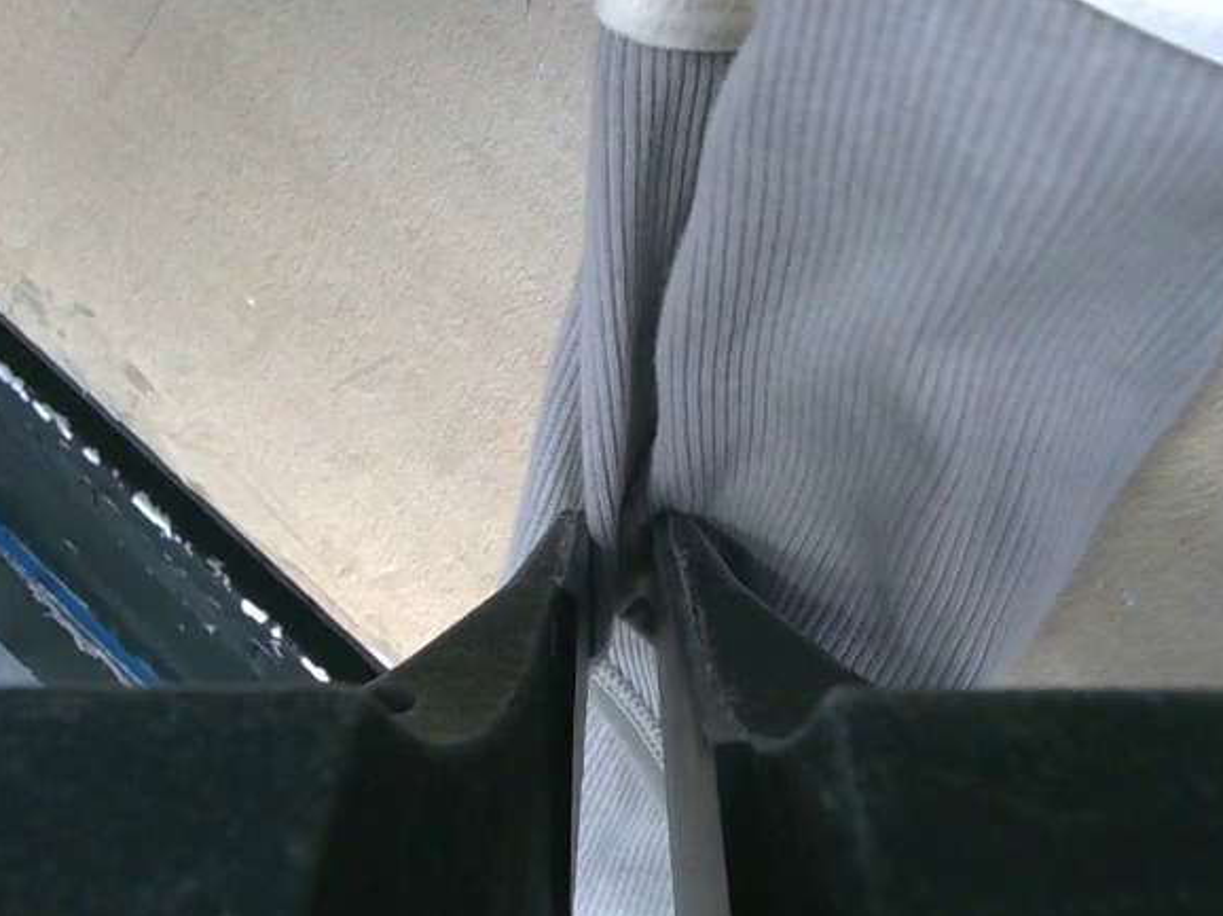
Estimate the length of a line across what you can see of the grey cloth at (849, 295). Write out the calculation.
True span ≈ 7.9 cm
Edge pixels: (593, 180), (1161, 435)
Span in the image = √((1161 - 593)² + (435 - 180)²) = 623 px
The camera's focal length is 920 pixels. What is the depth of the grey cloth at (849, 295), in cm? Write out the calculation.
Distance = focal length · true span / span in the image = 920 · 7.9 / 623 = 11.7 cm
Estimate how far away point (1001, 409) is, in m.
0.114
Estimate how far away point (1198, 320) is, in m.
0.104
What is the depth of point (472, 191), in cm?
14.7
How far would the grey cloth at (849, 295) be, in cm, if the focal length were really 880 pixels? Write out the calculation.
Distance = focal length · true span / span in the image = 880 · 7.9 / 623 = 11.2 cm
